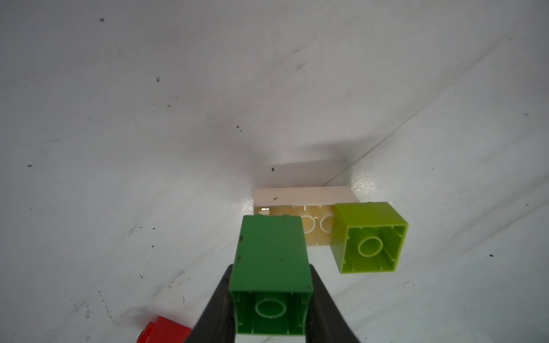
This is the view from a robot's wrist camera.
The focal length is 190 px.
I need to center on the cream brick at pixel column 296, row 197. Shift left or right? Right.
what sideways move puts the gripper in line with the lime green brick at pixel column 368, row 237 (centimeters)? 5.0 centimeters right.
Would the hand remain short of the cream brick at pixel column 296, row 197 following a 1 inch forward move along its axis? Yes.
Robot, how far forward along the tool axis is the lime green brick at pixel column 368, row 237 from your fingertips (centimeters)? 1.1 centimeters.
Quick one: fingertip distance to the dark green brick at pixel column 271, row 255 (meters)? 0.016 meters.
